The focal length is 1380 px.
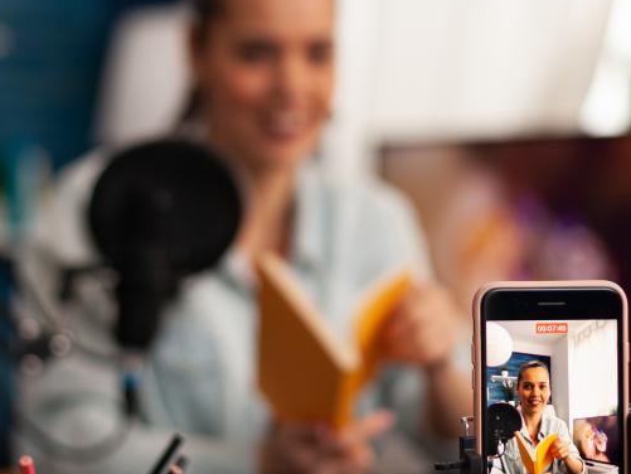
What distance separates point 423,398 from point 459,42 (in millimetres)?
1095

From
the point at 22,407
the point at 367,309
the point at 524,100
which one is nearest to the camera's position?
the point at 367,309

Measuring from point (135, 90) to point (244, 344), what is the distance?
5.23ft

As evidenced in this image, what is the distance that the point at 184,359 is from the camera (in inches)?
63.2

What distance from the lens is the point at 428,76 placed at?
2550 mm

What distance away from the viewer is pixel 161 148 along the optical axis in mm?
1200

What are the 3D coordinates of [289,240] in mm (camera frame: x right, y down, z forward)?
(-33, 4, 1744)

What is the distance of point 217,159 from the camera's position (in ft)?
3.92

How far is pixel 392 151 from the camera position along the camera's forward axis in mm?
1840

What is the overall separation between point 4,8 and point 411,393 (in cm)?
225

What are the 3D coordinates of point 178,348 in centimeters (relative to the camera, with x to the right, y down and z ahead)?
(-16, 13, 161)

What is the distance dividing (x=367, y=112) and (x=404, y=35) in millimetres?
159

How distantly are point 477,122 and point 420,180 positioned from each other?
758mm

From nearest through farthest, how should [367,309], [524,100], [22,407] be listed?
[367,309]
[22,407]
[524,100]

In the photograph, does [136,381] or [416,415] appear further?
[416,415]

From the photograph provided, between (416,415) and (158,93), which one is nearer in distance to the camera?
(416,415)

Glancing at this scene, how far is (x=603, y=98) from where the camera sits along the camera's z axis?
273 centimetres

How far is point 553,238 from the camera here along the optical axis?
1587 millimetres

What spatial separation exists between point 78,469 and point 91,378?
11cm

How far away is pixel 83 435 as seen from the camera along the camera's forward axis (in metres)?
1.44

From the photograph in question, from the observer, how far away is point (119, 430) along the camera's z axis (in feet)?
4.69

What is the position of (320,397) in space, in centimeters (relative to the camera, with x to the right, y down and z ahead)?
(0, 14, 124)

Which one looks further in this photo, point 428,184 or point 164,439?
point 428,184
